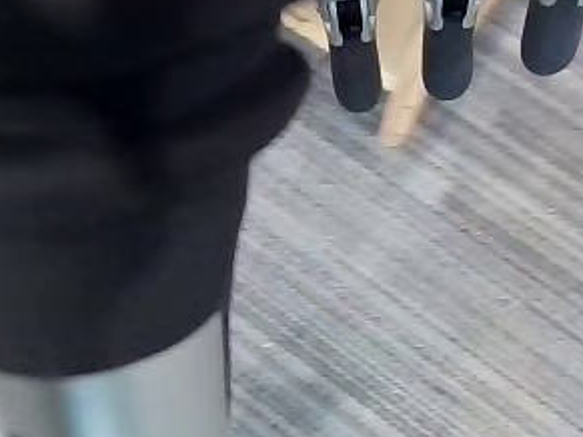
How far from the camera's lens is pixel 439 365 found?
1.913 ft

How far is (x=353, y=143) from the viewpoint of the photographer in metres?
0.633

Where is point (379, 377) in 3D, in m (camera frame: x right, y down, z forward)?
(0.081, 0.147, 0.579)

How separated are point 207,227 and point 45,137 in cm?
1.9

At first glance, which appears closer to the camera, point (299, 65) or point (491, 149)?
point (299, 65)

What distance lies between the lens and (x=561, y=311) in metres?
0.597

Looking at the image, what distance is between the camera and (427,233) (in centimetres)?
61.5

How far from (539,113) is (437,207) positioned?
152 millimetres

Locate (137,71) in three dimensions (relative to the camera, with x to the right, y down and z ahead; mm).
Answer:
(-12, -12, 50)

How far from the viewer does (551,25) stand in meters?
0.166

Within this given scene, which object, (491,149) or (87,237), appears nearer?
(87,237)

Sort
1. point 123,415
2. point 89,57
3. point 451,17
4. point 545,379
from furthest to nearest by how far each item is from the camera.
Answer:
point 545,379, point 451,17, point 123,415, point 89,57

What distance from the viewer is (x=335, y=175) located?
0.625 meters

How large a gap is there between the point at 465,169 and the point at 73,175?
613 mm

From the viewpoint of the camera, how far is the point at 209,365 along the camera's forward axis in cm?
7.6

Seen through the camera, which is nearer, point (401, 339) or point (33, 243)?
point (33, 243)

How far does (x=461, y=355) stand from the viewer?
23.07 inches

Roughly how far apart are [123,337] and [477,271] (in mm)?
577

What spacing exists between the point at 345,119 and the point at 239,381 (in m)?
0.274

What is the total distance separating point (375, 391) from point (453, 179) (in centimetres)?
22.3

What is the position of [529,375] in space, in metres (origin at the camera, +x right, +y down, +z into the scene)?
(0.223, 0.147, 0.583)

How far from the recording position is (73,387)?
0.069 meters

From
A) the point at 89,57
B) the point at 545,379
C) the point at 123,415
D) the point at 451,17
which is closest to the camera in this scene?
the point at 89,57
